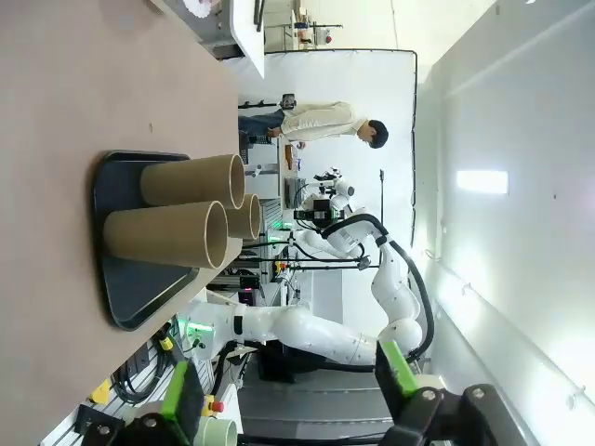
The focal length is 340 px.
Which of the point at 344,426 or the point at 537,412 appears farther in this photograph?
the point at 344,426

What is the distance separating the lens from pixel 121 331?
0.441 m

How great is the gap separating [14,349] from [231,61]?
11.378 ft

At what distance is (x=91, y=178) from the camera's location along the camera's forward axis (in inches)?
14.96

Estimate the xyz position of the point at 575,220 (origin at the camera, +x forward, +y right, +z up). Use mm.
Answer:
(1447, 1625, 54)

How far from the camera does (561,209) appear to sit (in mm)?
1582

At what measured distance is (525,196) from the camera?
1988 mm

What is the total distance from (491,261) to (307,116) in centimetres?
192.0

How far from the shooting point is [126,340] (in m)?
0.452

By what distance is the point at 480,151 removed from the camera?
270.6 centimetres

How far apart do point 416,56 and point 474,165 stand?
1.436 metres

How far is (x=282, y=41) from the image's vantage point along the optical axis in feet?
11.780

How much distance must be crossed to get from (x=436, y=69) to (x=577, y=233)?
3.047m

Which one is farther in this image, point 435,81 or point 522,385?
point 435,81

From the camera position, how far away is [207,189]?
47.6cm

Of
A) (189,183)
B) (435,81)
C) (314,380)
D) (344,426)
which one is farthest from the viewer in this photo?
(314,380)

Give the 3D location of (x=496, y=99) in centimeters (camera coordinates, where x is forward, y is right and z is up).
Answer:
(229.2, 170.0, 108.0)

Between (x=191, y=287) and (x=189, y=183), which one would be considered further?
(x=191, y=287)

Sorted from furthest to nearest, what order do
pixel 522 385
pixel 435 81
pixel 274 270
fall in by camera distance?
1. pixel 435 81
2. pixel 274 270
3. pixel 522 385

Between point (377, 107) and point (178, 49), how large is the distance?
309.4 centimetres

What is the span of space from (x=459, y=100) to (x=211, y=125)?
3164mm

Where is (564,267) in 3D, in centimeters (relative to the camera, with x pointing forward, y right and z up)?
(152.8, 162.1, -22.1)

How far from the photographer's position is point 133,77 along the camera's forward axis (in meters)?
0.456
